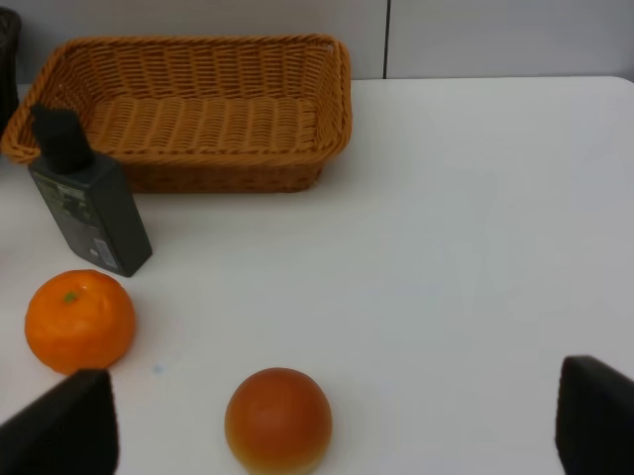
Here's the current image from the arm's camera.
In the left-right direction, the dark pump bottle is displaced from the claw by 16.5 centimetres to the left.
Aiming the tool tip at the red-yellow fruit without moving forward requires 2.6 centimetres to the left and 15.5 centimetres down.
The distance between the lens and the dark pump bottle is 42.2 centimetres.
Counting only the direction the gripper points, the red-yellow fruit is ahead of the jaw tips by 18.2 centimetres.
